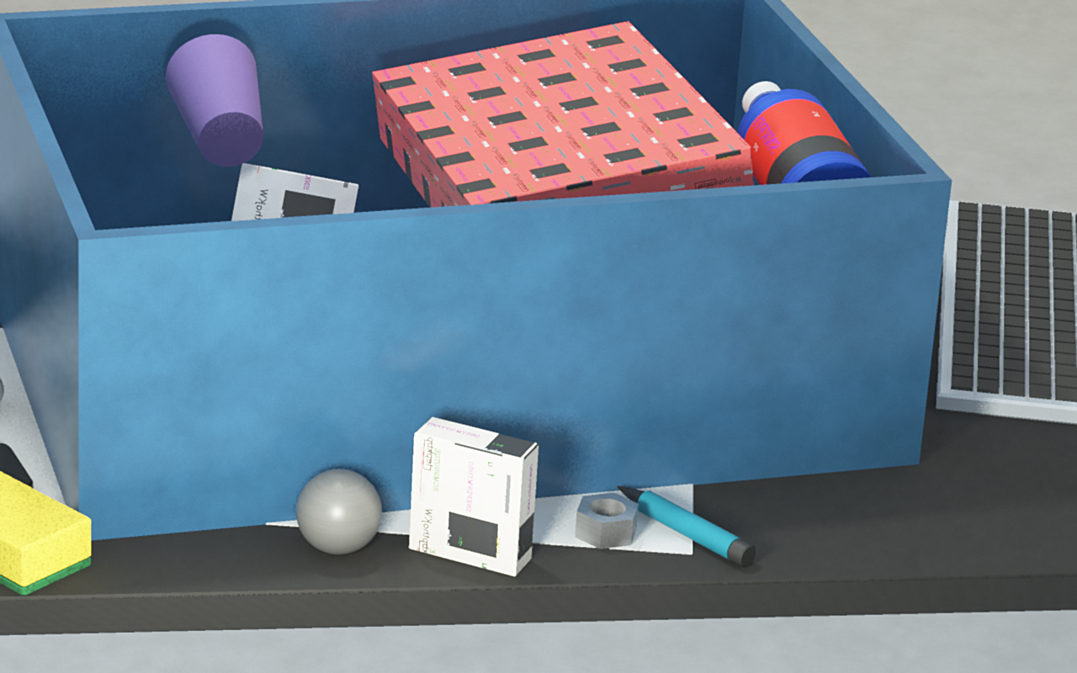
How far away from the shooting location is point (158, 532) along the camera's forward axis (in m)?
2.401

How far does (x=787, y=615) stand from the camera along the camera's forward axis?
2.405m

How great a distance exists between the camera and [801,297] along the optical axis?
96.97 inches

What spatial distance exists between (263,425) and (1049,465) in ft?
1.883

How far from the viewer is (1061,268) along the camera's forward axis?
2827 millimetres

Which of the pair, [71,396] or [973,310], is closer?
[71,396]

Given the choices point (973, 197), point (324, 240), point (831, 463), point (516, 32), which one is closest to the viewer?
point (324, 240)

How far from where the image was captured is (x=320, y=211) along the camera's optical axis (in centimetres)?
260.6

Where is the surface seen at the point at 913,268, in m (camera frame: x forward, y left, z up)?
(2.479, -0.258, 0.047)

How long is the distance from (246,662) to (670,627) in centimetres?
45.6

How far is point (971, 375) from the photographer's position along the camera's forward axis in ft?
8.682

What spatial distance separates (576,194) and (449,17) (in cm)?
32.8

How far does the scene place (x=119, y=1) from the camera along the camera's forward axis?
5378 mm

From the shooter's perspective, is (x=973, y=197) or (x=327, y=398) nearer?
(x=327, y=398)

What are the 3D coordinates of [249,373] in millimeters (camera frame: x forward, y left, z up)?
(2367, 190, -24)

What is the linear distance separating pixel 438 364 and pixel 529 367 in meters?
0.064

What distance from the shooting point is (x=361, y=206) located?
2.774m
